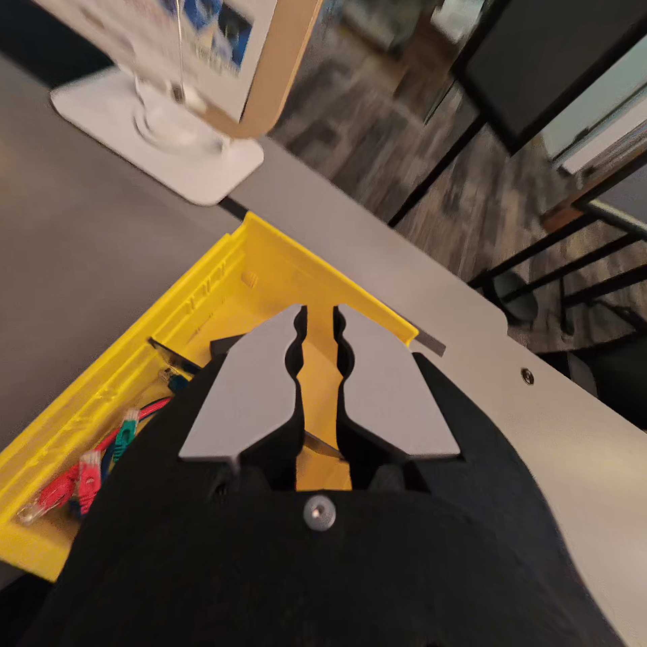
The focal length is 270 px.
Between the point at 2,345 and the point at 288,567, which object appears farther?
the point at 2,345

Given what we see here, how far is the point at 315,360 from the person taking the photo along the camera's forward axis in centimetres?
34.4

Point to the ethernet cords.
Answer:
(87, 469)

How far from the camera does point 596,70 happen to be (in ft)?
1.50

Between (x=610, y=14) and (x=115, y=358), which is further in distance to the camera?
(x=610, y=14)

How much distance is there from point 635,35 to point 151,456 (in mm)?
782

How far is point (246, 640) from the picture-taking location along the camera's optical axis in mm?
37

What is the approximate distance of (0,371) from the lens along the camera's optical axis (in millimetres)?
234

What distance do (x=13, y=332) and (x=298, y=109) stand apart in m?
1.98

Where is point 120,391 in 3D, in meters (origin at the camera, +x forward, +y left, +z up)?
(0.214, 0.161, -0.053)

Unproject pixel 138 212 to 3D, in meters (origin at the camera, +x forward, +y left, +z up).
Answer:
(0.330, 0.225, 0.135)

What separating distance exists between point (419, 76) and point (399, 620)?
3.57m

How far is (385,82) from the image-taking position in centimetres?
226.8

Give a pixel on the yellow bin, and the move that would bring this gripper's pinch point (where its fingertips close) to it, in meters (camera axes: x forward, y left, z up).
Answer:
[210, 280], offset (0.106, 0.103, 0.033)

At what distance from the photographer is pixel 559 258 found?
2270mm

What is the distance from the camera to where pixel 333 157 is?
1.66 m

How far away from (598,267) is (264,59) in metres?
3.45

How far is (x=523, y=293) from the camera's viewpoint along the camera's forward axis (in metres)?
1.64

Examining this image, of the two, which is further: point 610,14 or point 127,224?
point 610,14
